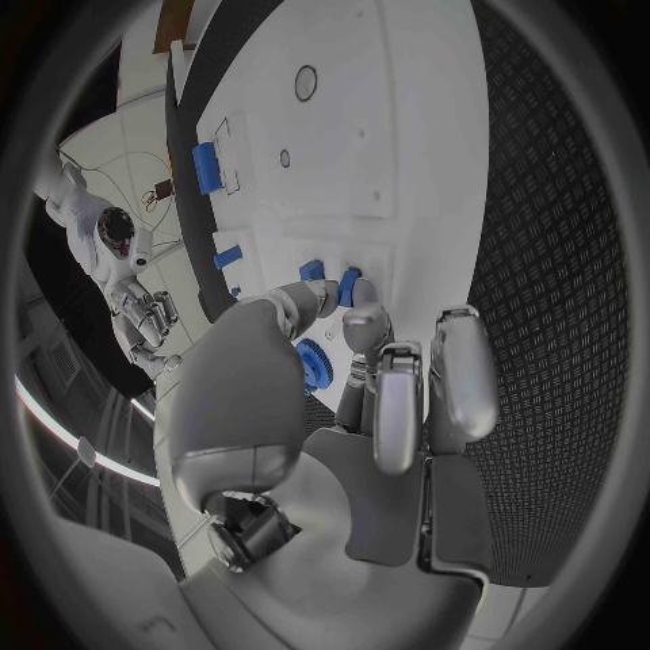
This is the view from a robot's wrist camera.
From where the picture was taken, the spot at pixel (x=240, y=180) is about 15.1 cm away.
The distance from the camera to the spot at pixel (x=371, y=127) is 7.3 cm.
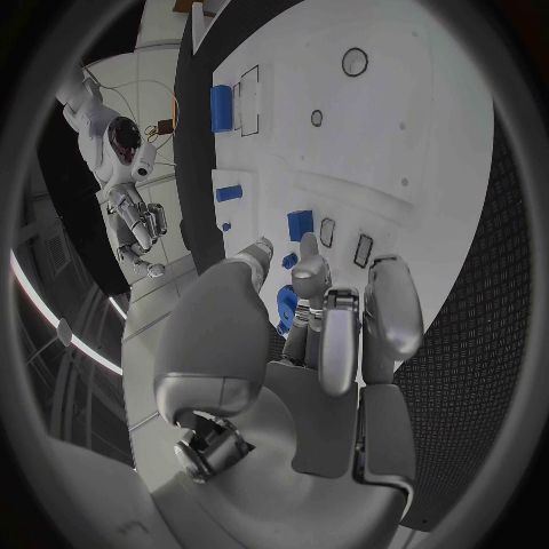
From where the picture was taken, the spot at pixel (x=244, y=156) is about 20.0 cm away.
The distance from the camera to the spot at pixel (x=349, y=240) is 12.3 cm.
